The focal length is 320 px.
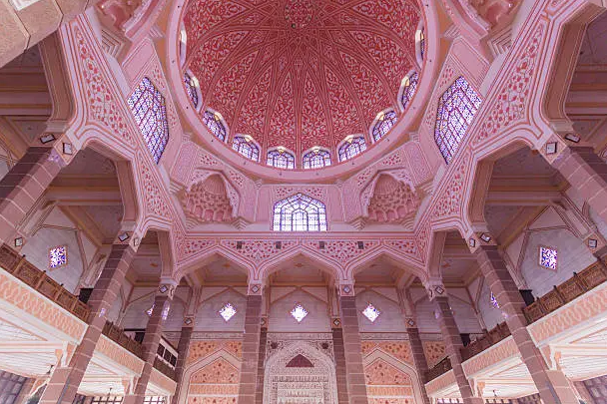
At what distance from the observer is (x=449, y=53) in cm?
1071

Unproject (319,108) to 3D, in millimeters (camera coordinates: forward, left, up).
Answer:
(18039, -912, 5215)

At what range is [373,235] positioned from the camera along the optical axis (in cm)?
1316

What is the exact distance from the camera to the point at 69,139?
696 centimetres

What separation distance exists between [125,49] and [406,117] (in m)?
10.2

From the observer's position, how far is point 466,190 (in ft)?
32.0

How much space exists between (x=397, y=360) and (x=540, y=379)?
8.06 m

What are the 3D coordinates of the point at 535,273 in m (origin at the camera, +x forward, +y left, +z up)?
(11.76, -8.40, -2.60)

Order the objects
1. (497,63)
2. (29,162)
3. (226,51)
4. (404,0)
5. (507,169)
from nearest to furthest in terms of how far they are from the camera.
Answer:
(29,162)
(497,63)
(507,169)
(404,0)
(226,51)

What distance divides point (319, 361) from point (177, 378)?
5.86 meters

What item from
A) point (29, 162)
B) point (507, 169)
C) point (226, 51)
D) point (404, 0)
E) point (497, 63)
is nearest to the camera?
point (29, 162)

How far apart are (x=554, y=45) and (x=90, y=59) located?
10.1 meters

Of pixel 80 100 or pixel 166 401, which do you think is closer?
pixel 80 100

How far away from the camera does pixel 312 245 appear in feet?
42.6

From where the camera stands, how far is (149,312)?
14.8 m

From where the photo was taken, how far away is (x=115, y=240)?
9.49 meters

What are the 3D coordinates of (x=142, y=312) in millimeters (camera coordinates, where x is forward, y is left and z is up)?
(14905, 7401, -5086)

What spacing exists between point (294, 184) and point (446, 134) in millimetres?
6865

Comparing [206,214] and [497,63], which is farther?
[206,214]

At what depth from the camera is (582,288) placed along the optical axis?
20.7 ft

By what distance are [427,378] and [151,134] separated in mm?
13986

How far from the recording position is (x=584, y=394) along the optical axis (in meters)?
11.1
